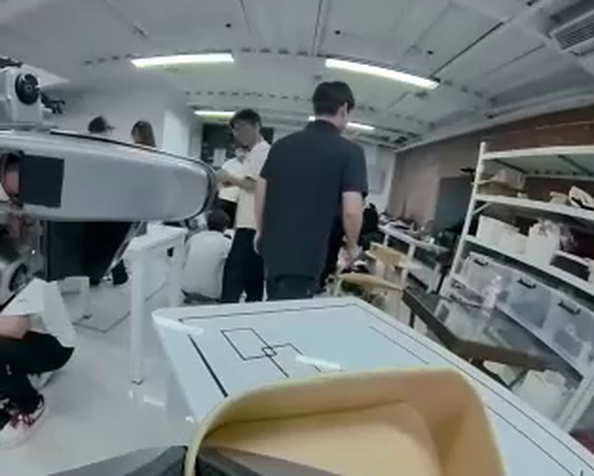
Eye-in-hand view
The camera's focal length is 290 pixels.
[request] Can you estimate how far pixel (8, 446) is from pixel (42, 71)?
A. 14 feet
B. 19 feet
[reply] B
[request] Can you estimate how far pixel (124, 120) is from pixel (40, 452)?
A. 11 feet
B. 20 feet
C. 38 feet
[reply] B
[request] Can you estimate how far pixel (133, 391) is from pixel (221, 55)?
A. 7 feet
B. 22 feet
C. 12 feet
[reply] C
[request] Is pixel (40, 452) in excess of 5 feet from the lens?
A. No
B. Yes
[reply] A
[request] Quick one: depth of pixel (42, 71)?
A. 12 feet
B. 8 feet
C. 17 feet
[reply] A
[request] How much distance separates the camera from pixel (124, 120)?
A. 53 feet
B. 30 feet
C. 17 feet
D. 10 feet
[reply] C
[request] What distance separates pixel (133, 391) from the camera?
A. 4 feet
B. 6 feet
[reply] A
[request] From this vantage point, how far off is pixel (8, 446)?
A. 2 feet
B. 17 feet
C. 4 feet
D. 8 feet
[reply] A
